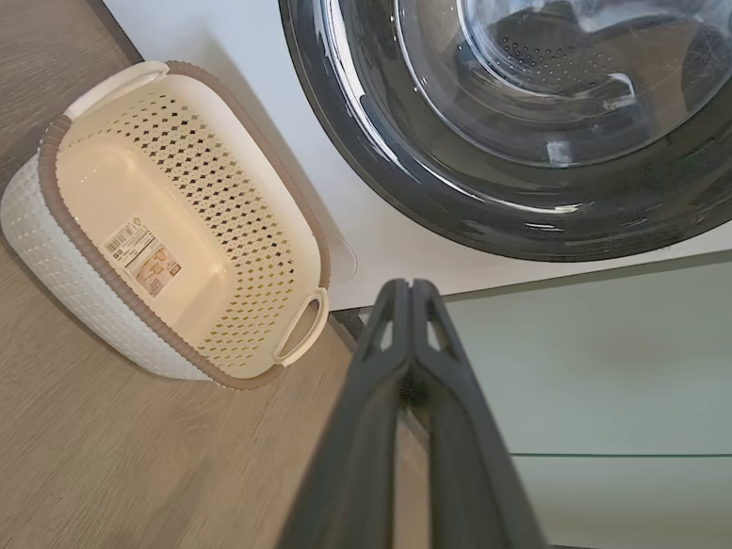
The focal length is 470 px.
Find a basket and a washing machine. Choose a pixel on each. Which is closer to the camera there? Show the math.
Basket: pixel (160, 226), depth: about 52.6 cm
Washing machine: pixel (570, 87), depth: about 44.3 cm
Comparison: 44.3 < 52.6
Closer to the camera: washing machine
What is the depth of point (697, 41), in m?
0.38
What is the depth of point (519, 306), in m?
0.61
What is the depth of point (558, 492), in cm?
90.4
